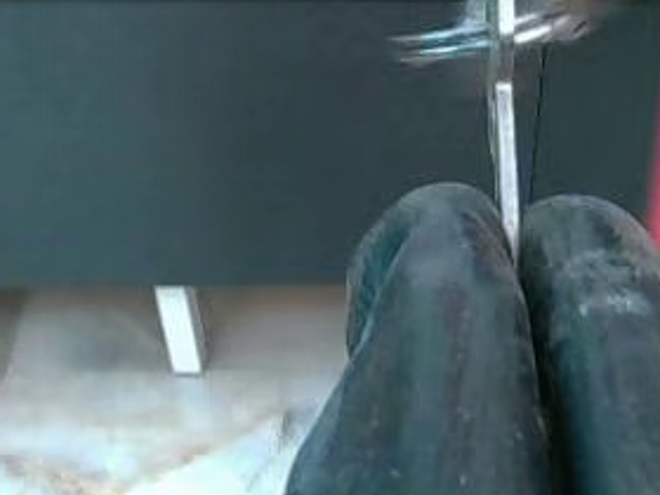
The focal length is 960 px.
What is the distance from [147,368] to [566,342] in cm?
126.2

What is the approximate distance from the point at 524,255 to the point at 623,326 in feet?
0.061

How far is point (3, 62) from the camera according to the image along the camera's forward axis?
922mm

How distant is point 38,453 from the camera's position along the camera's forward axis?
1.182 metres

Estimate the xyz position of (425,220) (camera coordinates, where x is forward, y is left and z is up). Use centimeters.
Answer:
(8.1, -0.8, 0.2)

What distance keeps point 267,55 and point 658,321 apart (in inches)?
33.77

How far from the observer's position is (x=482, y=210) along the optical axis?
0.085 meters

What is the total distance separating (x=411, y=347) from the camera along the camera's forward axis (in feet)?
0.211

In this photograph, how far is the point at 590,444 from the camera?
59 mm

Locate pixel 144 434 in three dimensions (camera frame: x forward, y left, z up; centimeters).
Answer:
(119.5, 22.5, -22.9)

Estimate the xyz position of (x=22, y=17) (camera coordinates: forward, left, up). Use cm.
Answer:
(89.7, 27.6, 20.9)

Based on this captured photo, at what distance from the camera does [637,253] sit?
77 millimetres

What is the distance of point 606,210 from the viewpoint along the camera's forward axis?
0.086 m

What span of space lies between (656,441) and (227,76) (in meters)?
0.883

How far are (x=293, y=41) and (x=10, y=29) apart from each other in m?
0.255

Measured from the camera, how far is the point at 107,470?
3.784 feet

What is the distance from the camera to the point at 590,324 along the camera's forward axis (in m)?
0.067

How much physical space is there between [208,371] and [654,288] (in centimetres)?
123.3
